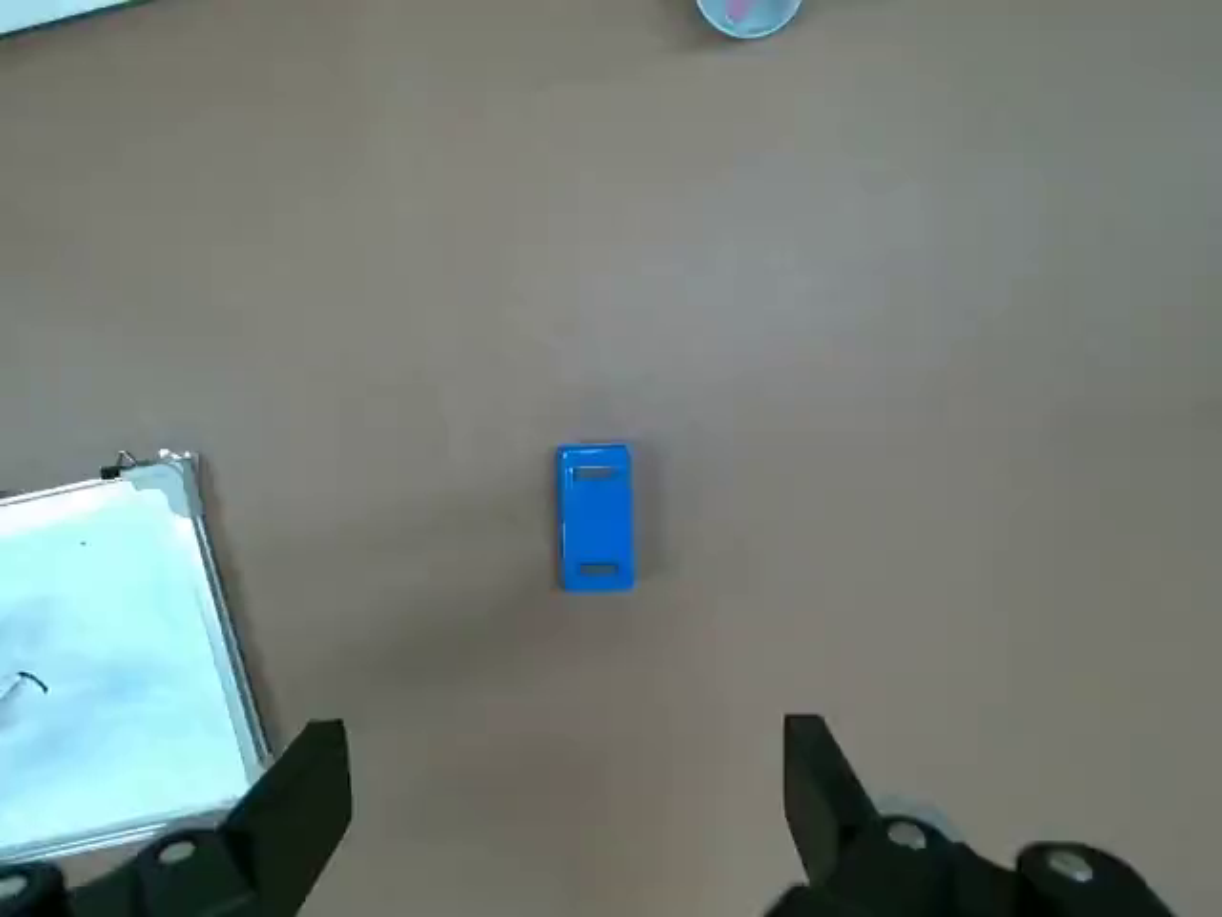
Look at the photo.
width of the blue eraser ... 0.05 m.
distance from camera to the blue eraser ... 0.54 m.
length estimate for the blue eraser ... 0.11 m.
